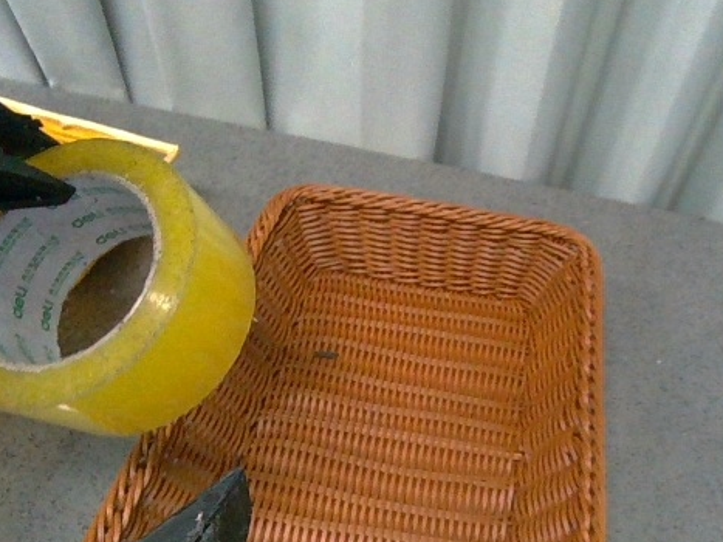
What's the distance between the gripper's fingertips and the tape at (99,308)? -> roughly 24.5 centimeters
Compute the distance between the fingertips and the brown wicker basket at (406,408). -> roughly 30.6 centimeters
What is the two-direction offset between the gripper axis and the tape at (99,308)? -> left by 16.4 centimeters, down by 5.5 centimeters
